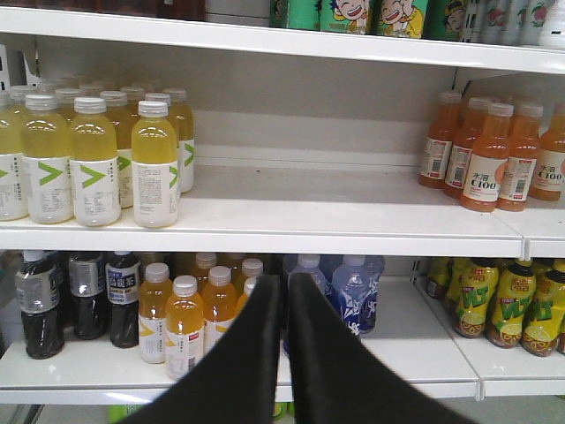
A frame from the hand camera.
Can you estimate how far point x=146, y=316 is from the shelf at pixel x=353, y=222?
[A] 27.9 centimetres
[B] 39.8 centimetres
-> B
What distance separates point x=529, y=378 from point x=334, y=284?
[A] 42.2 centimetres
[B] 25.6 centimetres
[C] 15.5 centimetres
-> A
depth of the shelf at pixel x=353, y=222
[A] 51.1 centimetres
[B] 109.6 centimetres
[C] 74.8 centimetres
-> C
Is point x=561, y=155 more remote from the camera than point x=376, y=166?
[A] Yes
[B] No
-> B
I need the actual distance from point x=376, y=166 to point x=293, y=33, not the on-screen one.
[A] 97.5 centimetres
[B] 50.0 centimetres
-> B
Looking at this photo, what's the depth of point x=146, y=316?
[A] 77.6 centimetres
[B] 126.6 centimetres
[C] 206.6 centimetres
[D] 337.1 centimetres
-> A
What distance separates point x=529, y=378 from the camera?
[A] 85.4 centimetres
[B] 37.6 centimetres
[C] 25.0 centimetres
[D] 56.7 centimetres
-> A
